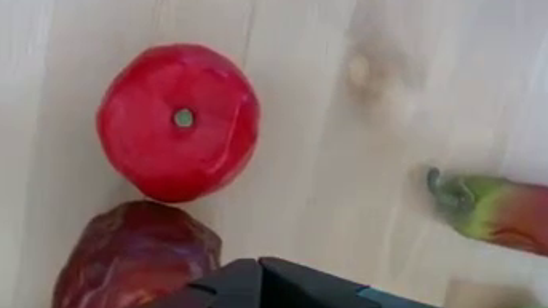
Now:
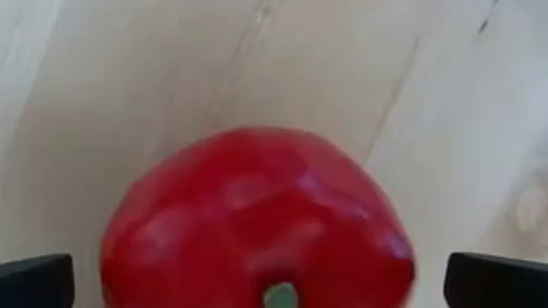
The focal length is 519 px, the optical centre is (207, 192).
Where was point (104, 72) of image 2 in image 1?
[82, 46]
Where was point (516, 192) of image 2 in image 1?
[346, 63]
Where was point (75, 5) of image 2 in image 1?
[59, 13]
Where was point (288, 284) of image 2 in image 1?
[185, 110]
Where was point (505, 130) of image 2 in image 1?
[325, 26]
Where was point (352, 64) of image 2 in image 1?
[221, 9]
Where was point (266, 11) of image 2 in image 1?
out of view
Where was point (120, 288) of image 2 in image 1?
[108, 135]
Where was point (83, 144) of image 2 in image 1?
[80, 90]
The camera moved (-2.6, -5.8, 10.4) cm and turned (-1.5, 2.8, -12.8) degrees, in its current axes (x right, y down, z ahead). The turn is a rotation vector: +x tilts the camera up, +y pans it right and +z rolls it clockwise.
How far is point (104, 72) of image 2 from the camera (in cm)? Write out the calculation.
Match in image 1: (82, 46)
Lens distortion: small
With the camera's turn undone = (82, 46) rotated by (1.5, -2.8, 12.8) degrees = (92, 2)
Shift in y = 2 - 72 = -70 px
Pixels from centre = 2 - 192 = -190 px
Depth = (focal length · move down - pixels from centre · move ahead) / shift = (519 · (-5.8) - (-190) · 10.4) / (-70) = (-3010.2 - (-1976)) / (-70) = -1034.2 / (-70) = 14.8 cm
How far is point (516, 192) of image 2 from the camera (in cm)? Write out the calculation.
Match in image 1: (346, 63)
Lens distortion: small
With the camera's turn undone = (346, 63) rotated by (1.5, -2.8, 12.8) degrees = (346, 81)
Shift in x = 346 - 516 = -170 px
Pixels from centre = 346 - 207 = 139 px
Depth = (focal length · move right - pixels from centre · move ahead) / shift = (519 · (-2.6) - 139 · 10.4) / (-170) = (-1349.4 - 1445.6) / (-170) = -2795 / (-170) = 16.4 cm
